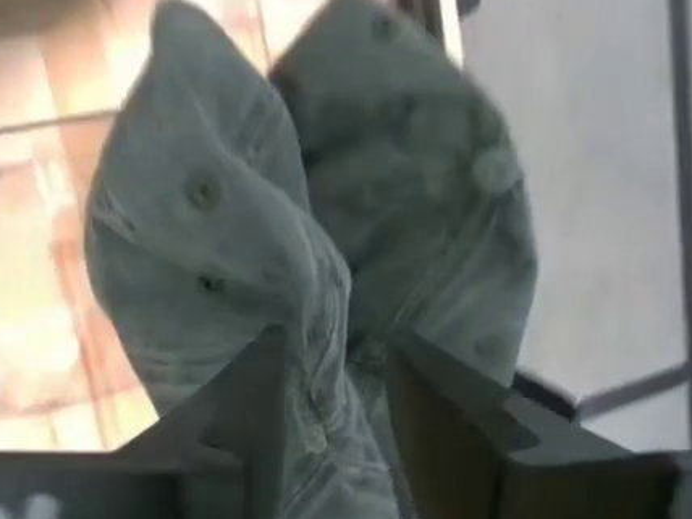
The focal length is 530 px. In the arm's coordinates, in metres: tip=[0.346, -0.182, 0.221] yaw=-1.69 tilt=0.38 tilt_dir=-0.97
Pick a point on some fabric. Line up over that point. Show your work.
Fabric: at (232, 256)
Going straight down, the gripper lands at: (321, 331)
Error right in the image ≈ -0.018 m
Error up in the image ≈ 0.016 m
Image right, in the arm's axes = (cos(yaw), sin(yaw)) = (cos(-1.69), sin(-1.69)) = (-0.119, -0.993)
Image up, in the arm's axes = (-sin(yaw), cos(yaw)) = (0.993, -0.119)
Move = error right × image right + error up × image up = -0.018 × (-0.119, -0.993) + 0.016 × (0.993, -0.119) = (0.018, 0.016) m
New position = tip + move = (0.346, -0.182) + (0.018, 0.016) = (0.364, -0.166) m
Distance to move = √(0.018² + 0.016²) = 0.024 m
Already lined up (within 0.02 m)? 0.024 ≥ 0.02, so no
